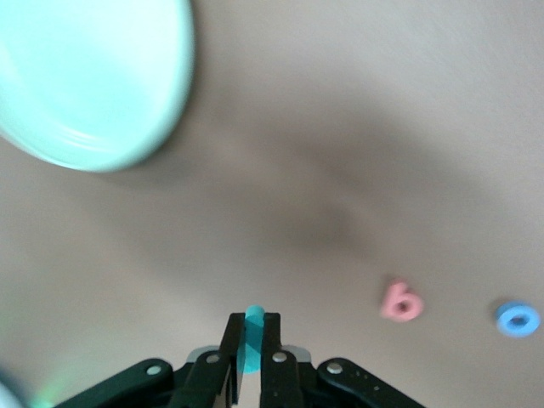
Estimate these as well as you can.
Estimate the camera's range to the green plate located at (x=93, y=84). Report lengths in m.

roughly 0.244 m

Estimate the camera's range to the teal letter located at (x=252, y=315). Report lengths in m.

roughly 0.156 m

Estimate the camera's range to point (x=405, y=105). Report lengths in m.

roughly 0.204 m

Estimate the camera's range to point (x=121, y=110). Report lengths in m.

roughly 0.243 m

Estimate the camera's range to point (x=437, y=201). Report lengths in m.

roughly 0.221 m

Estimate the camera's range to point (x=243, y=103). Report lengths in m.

roughly 0.228 m

